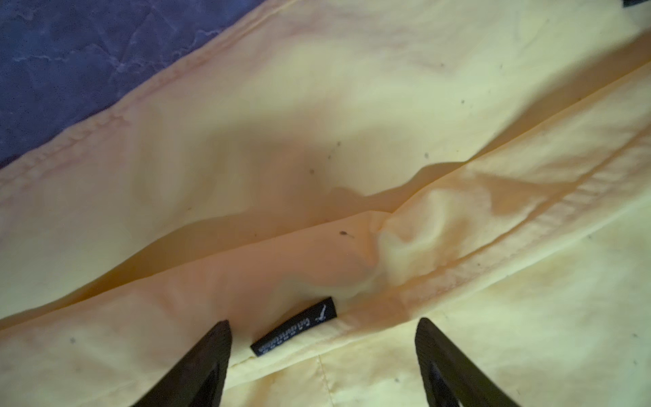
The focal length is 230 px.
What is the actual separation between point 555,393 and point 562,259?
5.9cm

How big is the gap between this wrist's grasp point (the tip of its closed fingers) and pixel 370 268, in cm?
3.3

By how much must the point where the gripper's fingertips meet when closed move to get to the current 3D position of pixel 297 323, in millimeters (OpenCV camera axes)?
(-10, -2, 4)

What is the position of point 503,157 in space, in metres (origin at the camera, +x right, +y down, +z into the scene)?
(0.083, -0.019, 0.105)

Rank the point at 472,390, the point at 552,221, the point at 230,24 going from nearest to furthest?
the point at 472,390 < the point at 552,221 < the point at 230,24

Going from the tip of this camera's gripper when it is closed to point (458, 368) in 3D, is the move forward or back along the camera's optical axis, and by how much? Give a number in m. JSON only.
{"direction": "back", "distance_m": 0.027}

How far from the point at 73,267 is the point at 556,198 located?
0.238 meters

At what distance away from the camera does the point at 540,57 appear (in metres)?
0.106

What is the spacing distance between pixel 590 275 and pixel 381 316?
9.3 cm

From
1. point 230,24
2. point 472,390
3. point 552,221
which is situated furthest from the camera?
point 230,24

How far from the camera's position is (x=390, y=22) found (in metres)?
0.107

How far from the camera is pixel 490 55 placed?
4.22 inches

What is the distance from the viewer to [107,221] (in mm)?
125

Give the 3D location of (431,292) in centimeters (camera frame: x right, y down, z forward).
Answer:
(4.8, 3.8, 10.2)

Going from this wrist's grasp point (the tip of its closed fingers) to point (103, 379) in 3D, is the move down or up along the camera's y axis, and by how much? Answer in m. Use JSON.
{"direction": "down", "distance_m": 0.020}

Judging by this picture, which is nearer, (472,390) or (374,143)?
(472,390)

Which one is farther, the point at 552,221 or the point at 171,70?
the point at 171,70

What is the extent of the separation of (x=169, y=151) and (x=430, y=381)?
152mm

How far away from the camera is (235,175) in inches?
4.79

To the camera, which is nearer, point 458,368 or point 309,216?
point 458,368

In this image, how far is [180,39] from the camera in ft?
0.387

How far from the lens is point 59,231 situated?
127mm

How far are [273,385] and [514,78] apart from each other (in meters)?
0.183

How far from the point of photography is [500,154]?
106 millimetres

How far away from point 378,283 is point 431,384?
0.124ft

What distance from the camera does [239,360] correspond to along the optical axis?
0.098 m

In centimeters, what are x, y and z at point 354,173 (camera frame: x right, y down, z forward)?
(1.6, -1.4, 11.8)
